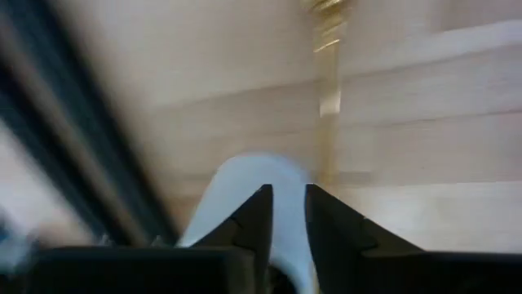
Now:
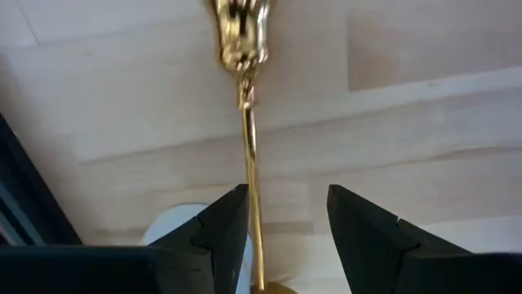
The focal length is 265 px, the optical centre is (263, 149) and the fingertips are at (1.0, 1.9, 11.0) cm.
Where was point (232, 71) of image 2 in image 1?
[311, 12]
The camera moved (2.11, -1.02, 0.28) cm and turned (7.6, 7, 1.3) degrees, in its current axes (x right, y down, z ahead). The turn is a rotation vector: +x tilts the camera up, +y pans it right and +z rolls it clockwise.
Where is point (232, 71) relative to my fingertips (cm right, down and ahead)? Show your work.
In image 1: (311, 12)
Lens distortion: small
Corrected for the turn = (311, 12) rotated by (-7.6, -7, -1.3) degrees = (274, 55)
Parallax in x = 274 - 232 = 42 px
Pixels from centre = 274 - 263 = 11 px
Depth = (focal length * move right - pixels from centre * move ahead) / parallax = (265 * 2.11 - 11 * 0.28) / 42 = (559.15 - 3.08) / 42 = 556.07 / 42 = 13.2 cm
Right of the camera = (x - centre x) * depth / focal length = (232 - 263) * 13.2 / 265 = -1.5 cm
Down from the camera = (y - centre y) * depth / focal length = (71 - 149) * 13.2 / 265 = -3.9 cm
From the fingertips = (right, down, depth) - fingertips = (-1.5, -3.9, 13.2) - (1.0, 1.9, 11.0) = (-2.5, -5.8, 2.2) cm
Would closing now pinch that exact spot? no
